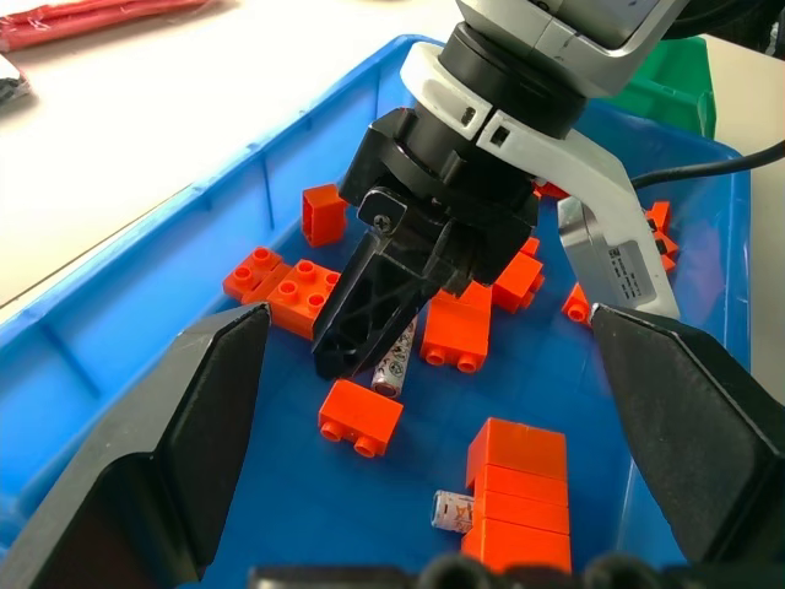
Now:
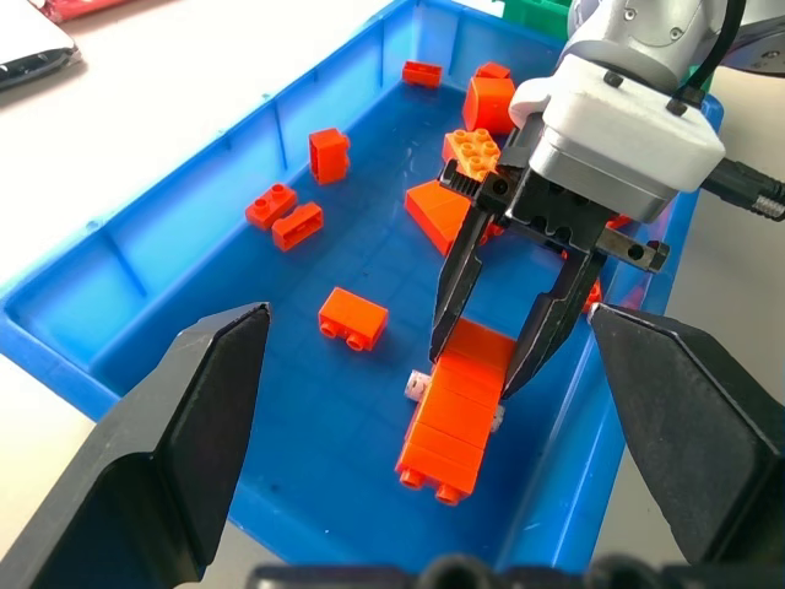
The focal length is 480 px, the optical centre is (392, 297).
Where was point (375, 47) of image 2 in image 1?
[370, 94]
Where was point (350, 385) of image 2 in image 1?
[360, 505]
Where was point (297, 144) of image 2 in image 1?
[286, 201]
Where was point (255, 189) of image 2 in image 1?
[235, 256]
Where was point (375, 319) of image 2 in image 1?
[389, 418]
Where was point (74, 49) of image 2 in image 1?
[20, 81]
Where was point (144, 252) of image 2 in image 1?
[96, 344]
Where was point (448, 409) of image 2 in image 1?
[495, 549]
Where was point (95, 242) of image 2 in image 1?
[33, 336]
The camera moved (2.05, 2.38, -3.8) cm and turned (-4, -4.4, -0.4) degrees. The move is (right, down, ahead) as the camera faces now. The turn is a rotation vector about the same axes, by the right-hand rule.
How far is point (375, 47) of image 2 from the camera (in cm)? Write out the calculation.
Match in image 1: (370, 94)
Lens distortion: small
With the camera's turn undone = (370, 94) rotated by (4, 4.4, 0.4) degrees = (408, 53)
Parallax in x = 408 - 375 = 33 px
Pixels from centre = 408 - 392 = 16 px
Depth = (focal length · move right - pixels from centre · move ahead) / parallax = (480 · 2.05 - 16 · (-3.8)) / 33 = (984 - (-60.8)) / 33 = 1044.8 / 33 = 31.7 cm
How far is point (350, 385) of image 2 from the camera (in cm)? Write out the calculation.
Match in image 1: (360, 505)
Lens distortion: small
With the camera's turn undone = (360, 505) rotated by (4, 4.4, 0.4) degrees = (396, 466)
Parallax in y = 466 - 385 = 81 px
Pixels from centre = 466 - 297 = 169 px
Depth = (focal length · move down - pixels from centre · move ahead) / parallax = (480 · 2.38 - 169 · (-3.8)) / 81 = (1142.4 - (-642.2)) / 81 = 1784.6 / 81 = 22.0 cm
